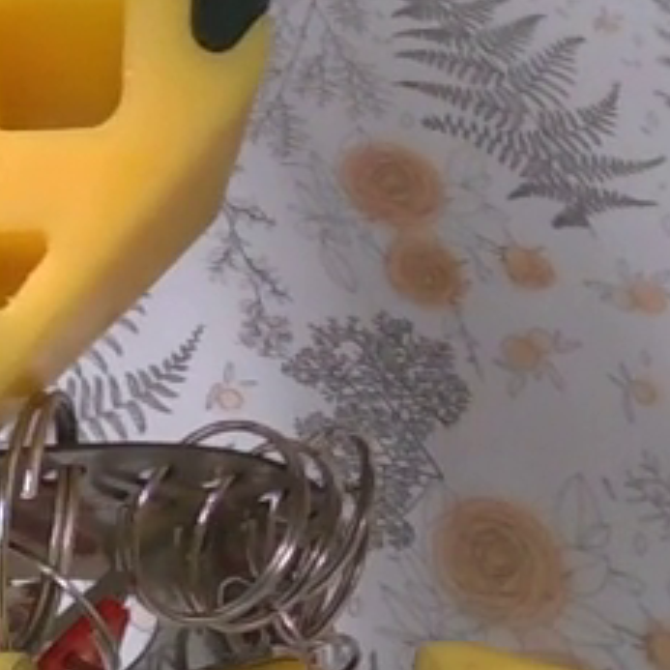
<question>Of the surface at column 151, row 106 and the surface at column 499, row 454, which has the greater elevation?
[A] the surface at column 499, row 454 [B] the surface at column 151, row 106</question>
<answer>B</answer>
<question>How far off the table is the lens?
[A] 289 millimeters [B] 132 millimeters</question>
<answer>A</answer>
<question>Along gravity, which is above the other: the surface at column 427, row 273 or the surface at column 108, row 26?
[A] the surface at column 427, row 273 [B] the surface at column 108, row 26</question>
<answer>B</answer>
